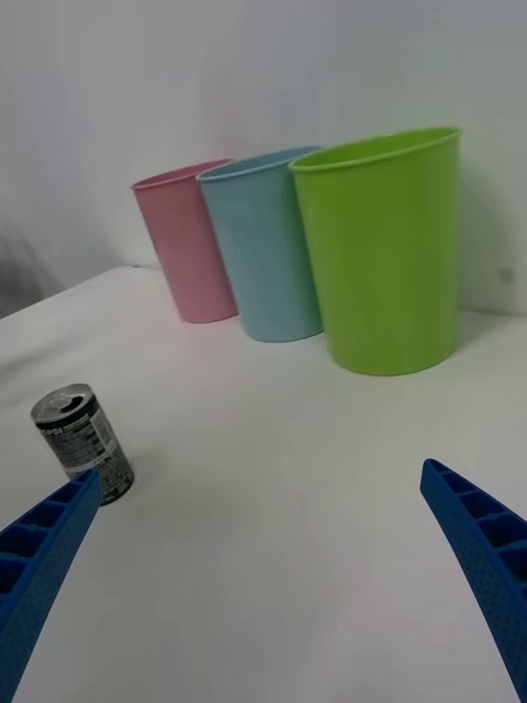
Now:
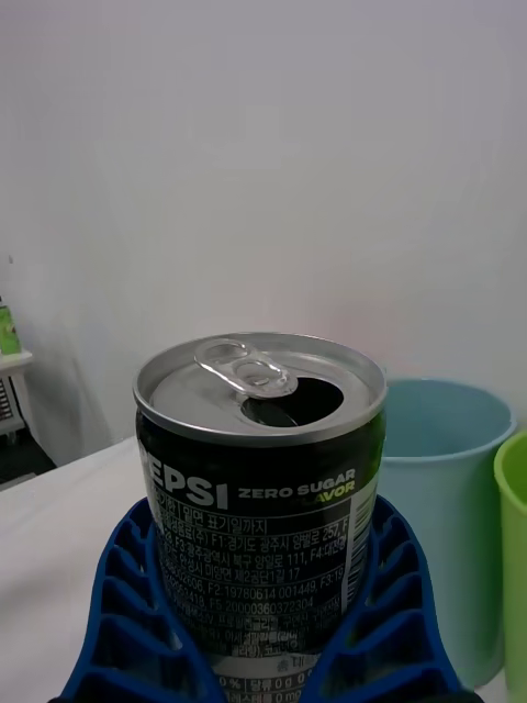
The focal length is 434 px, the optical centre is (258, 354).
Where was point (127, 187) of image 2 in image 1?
[38, 32]
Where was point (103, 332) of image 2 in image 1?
[47, 197]
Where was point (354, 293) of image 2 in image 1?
[232, 93]
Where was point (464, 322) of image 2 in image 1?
[302, 96]
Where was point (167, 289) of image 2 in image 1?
[95, 133]
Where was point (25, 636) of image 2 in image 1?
[32, 375]
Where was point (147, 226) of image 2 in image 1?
[65, 72]
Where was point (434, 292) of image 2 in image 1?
[281, 77]
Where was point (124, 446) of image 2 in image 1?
[84, 284]
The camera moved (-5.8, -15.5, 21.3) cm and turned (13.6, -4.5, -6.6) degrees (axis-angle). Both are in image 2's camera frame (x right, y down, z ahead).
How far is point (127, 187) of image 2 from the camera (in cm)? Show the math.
In image 1: (38, 32)
Lens distortion: too large to triangulate
Depth ≈ 84.8 cm
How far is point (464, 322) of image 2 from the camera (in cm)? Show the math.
In image 1: (302, 96)
Lens distortion: small
Corrected for the turn = (302, 96) rotated by (-13.6, 4.5, 6.6) degrees = (352, 226)
Disparity in x = 352 − 464 = -112 px
Pixels from centre = 352 − 258 = 94 px
Depth = (focal length × move right − pixels from centre × move ahead) ÷ disparity = (434 × (-5.8) − 94 × 21.3) ÷ (-112) = (-2517.2 − 2002.2) ÷ (-112) = -4519.4 ÷ (-112) = 40.4 cm
